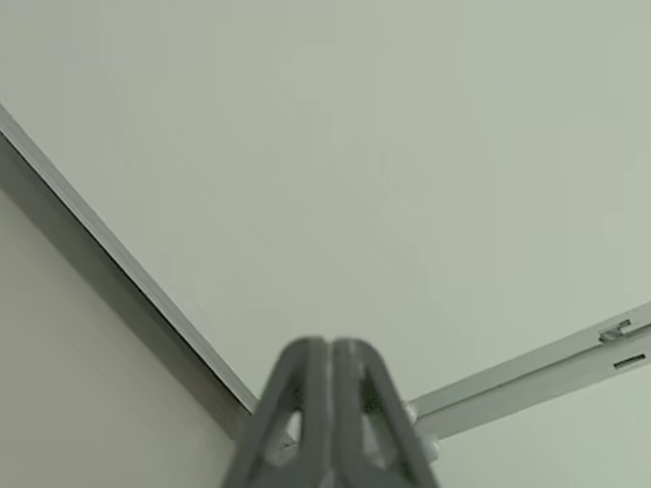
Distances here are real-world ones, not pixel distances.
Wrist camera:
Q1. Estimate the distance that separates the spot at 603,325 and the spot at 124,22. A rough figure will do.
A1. approx. 574 millimeters

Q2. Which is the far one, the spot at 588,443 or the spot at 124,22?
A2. the spot at 588,443

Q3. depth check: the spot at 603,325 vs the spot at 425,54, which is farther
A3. the spot at 603,325

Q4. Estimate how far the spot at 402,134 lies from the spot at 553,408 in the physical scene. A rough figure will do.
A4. approx. 388 millimeters

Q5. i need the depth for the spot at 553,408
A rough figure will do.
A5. approx. 942 millimeters

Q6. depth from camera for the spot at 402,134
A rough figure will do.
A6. approx. 778 millimeters

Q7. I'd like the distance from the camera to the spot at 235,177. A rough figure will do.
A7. approx. 808 millimeters

